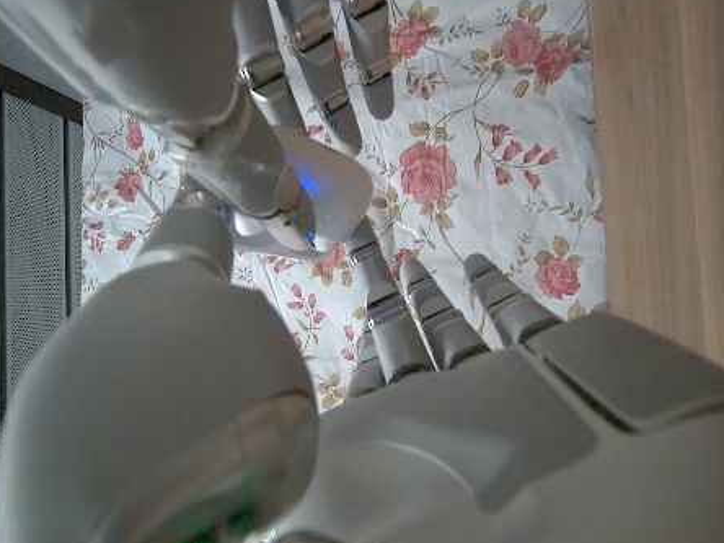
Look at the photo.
The surface at (617,168) has a depth from the camera of 38.4 cm.
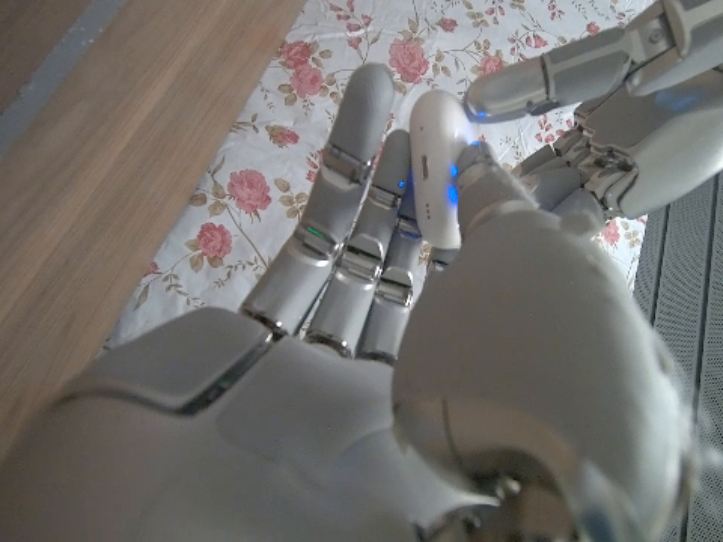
The surface at (157,167) has a depth from the camera of 42.3 cm.
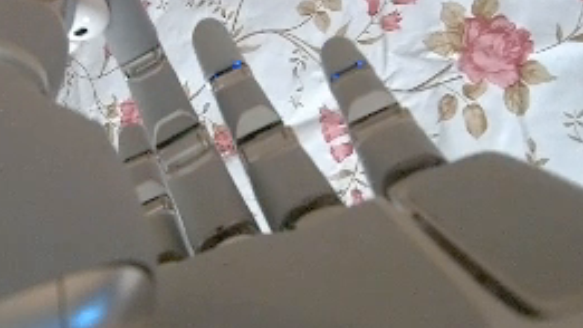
The surface at (470,119) has a depth from the camera of 48.5 cm.
